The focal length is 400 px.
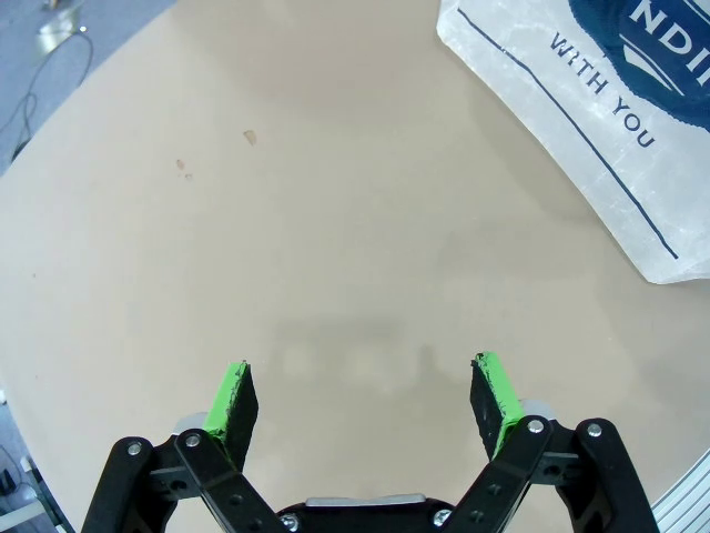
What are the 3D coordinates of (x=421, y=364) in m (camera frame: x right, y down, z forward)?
(0.041, 0.057, 0.244)

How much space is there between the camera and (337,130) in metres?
0.268

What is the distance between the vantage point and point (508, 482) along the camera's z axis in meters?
0.077

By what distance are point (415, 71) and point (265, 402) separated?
0.253 meters

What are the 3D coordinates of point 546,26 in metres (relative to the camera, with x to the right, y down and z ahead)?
(0.106, -0.135, 0.176)

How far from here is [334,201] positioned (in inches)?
10.33

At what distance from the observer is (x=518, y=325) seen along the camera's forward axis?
0.237 metres

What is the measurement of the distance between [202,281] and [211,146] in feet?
0.335

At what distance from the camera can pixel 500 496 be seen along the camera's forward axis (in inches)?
2.87

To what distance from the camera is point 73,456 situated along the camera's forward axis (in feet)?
0.907

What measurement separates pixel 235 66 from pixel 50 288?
0.841 ft

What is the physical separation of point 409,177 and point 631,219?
0.148 metres

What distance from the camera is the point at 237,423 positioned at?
11.5 cm

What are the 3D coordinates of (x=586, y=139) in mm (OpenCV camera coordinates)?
(140, -80, 207)

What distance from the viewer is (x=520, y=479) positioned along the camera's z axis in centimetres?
7.7

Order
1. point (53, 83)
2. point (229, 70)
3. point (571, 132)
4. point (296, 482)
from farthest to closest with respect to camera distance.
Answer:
1. point (53, 83)
2. point (229, 70)
3. point (296, 482)
4. point (571, 132)

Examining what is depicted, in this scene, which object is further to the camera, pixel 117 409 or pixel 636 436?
pixel 117 409

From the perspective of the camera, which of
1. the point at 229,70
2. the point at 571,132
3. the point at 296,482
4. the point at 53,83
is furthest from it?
the point at 53,83

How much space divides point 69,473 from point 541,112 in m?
0.487

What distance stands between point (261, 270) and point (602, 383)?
0.792 feet

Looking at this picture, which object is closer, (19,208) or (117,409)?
(117,409)

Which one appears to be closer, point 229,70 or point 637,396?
point 637,396

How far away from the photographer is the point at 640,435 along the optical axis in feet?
0.703
